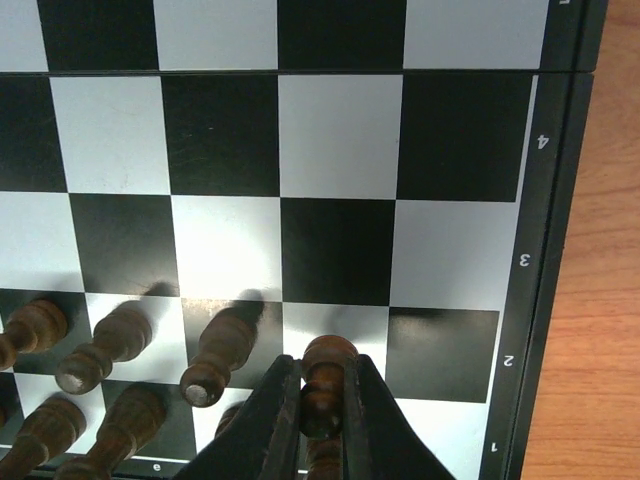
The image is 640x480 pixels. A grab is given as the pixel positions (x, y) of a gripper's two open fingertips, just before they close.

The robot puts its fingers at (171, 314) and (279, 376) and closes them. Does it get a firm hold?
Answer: Yes

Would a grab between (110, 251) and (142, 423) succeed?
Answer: No

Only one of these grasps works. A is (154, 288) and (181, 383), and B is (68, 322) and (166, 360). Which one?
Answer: B

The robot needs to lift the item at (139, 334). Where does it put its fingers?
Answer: [[64, 315], [170, 366]]

